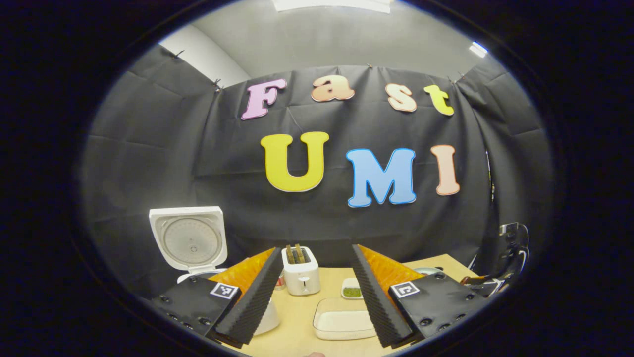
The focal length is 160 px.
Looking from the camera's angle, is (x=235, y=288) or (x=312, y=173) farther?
(x=312, y=173)

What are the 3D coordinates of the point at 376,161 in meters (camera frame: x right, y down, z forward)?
(0.292, -0.111, 0.728)

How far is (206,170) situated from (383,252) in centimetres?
116.2

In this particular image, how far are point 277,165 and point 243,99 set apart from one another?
0.60 m

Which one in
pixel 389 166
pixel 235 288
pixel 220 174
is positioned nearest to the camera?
pixel 235 288

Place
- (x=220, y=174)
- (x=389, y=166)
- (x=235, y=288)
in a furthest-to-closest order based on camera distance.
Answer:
1. (x=220, y=174)
2. (x=389, y=166)
3. (x=235, y=288)

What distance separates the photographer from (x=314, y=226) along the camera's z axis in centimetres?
76.6

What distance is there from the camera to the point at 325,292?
516 mm

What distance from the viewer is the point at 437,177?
654 millimetres

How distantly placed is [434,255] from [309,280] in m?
0.75

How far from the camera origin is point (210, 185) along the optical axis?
804mm

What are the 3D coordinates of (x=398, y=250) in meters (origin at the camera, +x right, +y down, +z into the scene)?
(0.440, 0.418, 0.690)

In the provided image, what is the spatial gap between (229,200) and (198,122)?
0.67 metres

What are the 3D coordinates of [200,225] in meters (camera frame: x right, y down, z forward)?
(-0.367, 0.160, 0.382)

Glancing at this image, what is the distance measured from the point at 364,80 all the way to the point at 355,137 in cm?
47.2

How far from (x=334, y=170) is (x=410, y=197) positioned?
16.46 inches

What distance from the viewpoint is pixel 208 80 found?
0.78 meters

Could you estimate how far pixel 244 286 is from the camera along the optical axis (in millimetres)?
73

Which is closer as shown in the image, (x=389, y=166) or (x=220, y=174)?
(x=389, y=166)

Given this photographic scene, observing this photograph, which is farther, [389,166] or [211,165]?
[211,165]

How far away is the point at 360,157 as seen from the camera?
0.74 metres

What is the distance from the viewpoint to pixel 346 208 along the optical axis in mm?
755

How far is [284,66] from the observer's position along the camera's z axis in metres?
1.69
